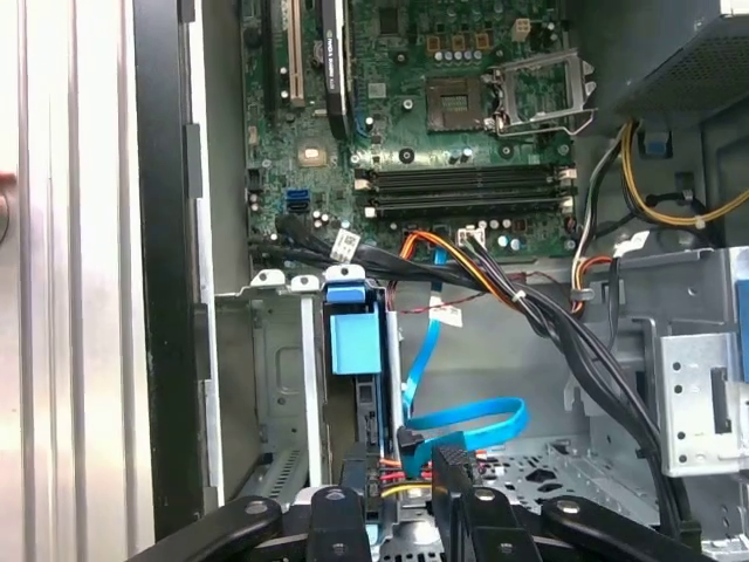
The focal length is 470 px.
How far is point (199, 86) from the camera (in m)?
0.199
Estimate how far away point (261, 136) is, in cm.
35.5
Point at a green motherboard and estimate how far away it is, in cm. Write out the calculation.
Position in the image: (419, 160)
Opposite edges: (246, 130), (558, 130)
Span in the image = 558 - 246 = 312 px
Real span ≈ 23.2 cm
Depth = focal length × real span / span in the image = 470 × 23.2 / 312 = 34.9 cm
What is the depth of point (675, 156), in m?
0.360
